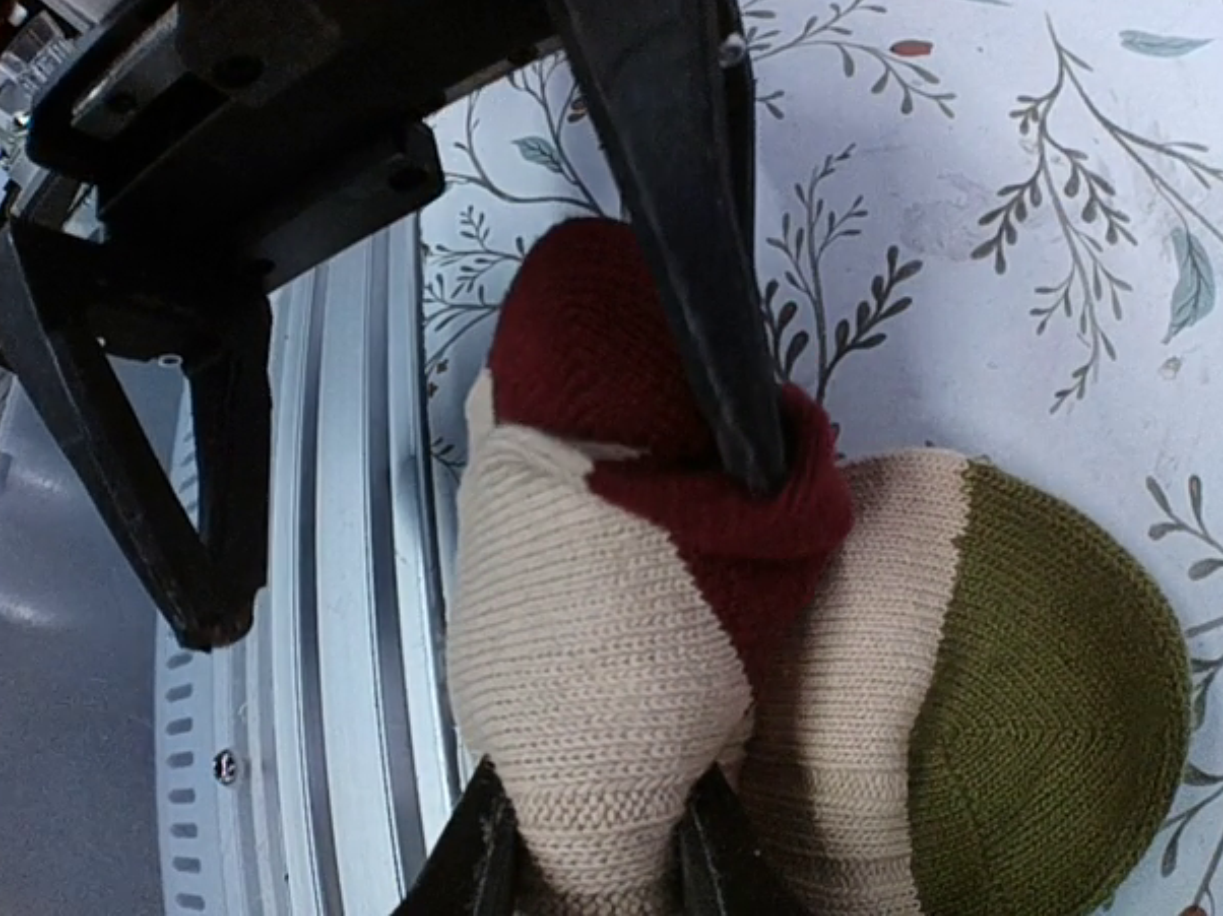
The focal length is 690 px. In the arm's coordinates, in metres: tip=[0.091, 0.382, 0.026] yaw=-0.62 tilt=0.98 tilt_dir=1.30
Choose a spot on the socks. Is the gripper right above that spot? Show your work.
Socks: pixel (608, 634)
Spot straight below the gripper: (599, 778)
Gap right in the picture ~ 0.014 m
Gap up in the picture ~ 0.018 m
Picture right, in the arm's axes = (cos(yaw), sin(yaw)) = (cos(-0.62), sin(-0.62)) = (0.814, -0.581)
Picture up, in the arm's axes = (-sin(yaw), cos(yaw)) = (0.581, 0.814)
Move = gap right * picture right + gap up * picture up = 0.014 * (0.814, -0.581) + 0.018 * (0.581, 0.814) = (0.022, 0.007) m
New position = tip + move = (0.091, 0.382) + (0.022, 0.007) = (0.113, 0.389) m
Distance to move = sqrt(0.022**2 + 0.007**2) = 0.023 m
Lined up (within 0.02 m)? 0.023 >= 0.02, so no
